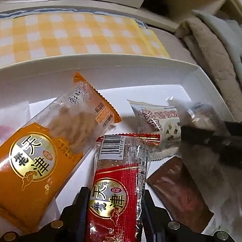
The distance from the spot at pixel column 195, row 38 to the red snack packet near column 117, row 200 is 51.4 cm.
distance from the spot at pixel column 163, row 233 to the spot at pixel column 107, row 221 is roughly 3.2 cm
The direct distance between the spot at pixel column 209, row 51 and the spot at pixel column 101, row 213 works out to 49.0 cm.
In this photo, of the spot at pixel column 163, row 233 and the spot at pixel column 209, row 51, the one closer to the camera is the spot at pixel column 163, row 233.
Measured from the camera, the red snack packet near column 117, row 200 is 8.8 cm away.
